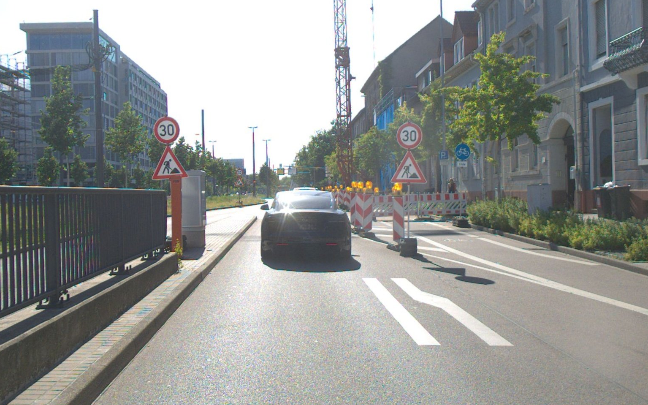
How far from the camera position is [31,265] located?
5.32 metres

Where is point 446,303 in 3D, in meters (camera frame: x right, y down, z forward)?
(1.68, 1.32, 9.40)

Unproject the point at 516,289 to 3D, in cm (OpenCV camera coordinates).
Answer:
(299, 129, 1067)

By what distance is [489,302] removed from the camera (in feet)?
31.2

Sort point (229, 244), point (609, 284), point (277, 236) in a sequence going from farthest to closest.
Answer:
point (229, 244)
point (277, 236)
point (609, 284)

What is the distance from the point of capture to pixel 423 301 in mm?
9526

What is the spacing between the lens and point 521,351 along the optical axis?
6.66 metres

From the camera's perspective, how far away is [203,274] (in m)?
11.3

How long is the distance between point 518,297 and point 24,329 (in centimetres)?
712

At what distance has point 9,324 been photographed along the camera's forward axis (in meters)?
5.15

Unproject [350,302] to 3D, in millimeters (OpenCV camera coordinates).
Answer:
(354, 1300, 9335)

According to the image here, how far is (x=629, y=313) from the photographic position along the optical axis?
8.90 meters

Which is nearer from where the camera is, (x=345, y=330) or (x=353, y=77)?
(x=345, y=330)

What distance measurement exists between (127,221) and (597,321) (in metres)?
5.91

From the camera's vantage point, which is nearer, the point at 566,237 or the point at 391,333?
the point at 391,333

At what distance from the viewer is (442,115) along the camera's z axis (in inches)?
1345

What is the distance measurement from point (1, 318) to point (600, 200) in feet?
73.3

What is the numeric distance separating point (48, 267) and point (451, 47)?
159ft

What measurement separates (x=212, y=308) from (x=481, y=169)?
33695 millimetres

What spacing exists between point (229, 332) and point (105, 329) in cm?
142

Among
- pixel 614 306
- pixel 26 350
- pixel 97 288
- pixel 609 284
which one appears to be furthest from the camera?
pixel 609 284

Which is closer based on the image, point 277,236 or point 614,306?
point 614,306

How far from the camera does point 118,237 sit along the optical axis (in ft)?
26.5
